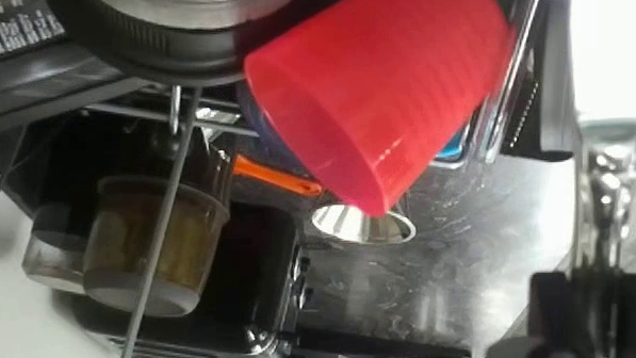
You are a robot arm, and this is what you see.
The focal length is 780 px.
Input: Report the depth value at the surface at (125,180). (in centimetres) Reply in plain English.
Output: The surface at (125,180) appears at a camera distance of 72.3 cm.
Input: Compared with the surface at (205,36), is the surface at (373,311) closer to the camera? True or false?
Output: false
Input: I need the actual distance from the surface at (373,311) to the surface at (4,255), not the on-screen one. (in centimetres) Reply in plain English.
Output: The surface at (373,311) and the surface at (4,255) sit about 72.9 cm from each other.
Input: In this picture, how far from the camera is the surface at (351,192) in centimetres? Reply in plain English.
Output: Measured from the camera, the surface at (351,192) is 31.2 cm away.
